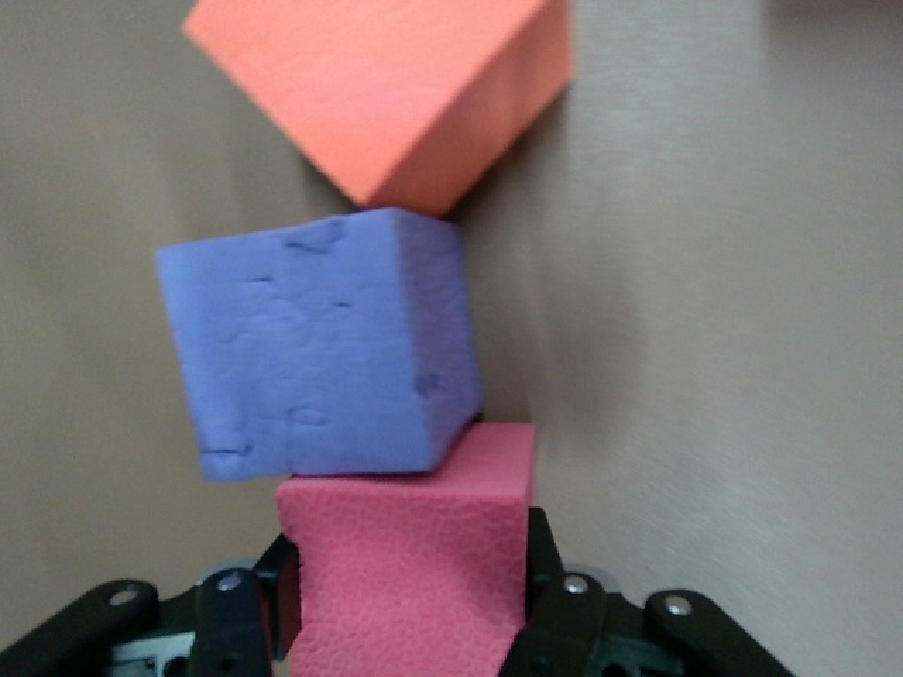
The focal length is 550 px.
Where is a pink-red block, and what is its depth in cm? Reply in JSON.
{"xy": [415, 560], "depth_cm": 12.7}
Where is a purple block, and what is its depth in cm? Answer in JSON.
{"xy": [325, 344], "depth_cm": 12.4}
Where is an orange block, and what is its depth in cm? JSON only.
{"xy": [402, 98], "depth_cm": 11.3}
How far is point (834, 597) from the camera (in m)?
0.164
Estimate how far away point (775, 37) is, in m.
0.147
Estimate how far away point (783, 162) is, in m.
0.151
